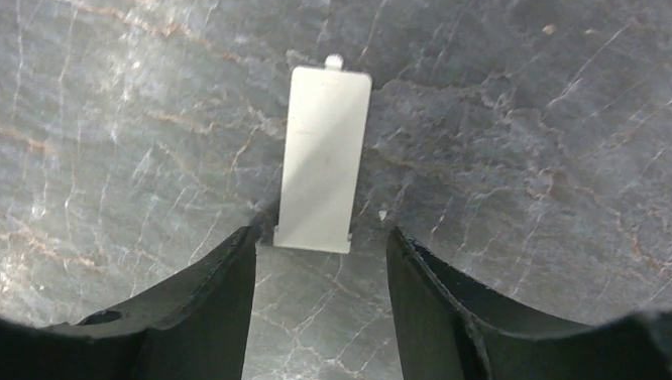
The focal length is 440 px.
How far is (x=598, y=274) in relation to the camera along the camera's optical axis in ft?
0.53

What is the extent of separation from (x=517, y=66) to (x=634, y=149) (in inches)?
1.96

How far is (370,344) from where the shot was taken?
0.563 feet

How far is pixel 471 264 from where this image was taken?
0.520 ft

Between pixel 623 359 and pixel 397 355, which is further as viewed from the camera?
pixel 397 355

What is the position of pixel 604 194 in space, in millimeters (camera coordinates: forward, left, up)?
(148, -91, -1)

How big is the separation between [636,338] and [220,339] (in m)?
0.08

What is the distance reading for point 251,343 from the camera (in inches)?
6.74

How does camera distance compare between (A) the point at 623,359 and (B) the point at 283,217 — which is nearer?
(A) the point at 623,359

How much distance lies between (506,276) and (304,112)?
0.310ft

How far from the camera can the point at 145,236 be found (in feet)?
0.50

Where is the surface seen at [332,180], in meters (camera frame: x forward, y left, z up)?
(0.145, 0.001, 0.003)

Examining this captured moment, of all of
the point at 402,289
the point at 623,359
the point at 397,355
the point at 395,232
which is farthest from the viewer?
the point at 397,355

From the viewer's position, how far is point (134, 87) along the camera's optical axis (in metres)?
0.13

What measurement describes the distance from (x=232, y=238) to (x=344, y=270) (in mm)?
46

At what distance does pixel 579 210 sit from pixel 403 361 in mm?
82

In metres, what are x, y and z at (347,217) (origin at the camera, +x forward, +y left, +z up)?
(0.151, -0.004, -0.009)

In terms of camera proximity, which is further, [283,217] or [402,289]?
[283,217]

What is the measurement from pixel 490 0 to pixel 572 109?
4.3 centimetres

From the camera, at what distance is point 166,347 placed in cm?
6.4

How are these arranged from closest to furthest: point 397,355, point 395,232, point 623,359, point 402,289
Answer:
1. point 623,359
2. point 402,289
3. point 395,232
4. point 397,355

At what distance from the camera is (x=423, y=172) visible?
14.5cm

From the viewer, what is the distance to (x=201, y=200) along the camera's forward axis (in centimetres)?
14.8
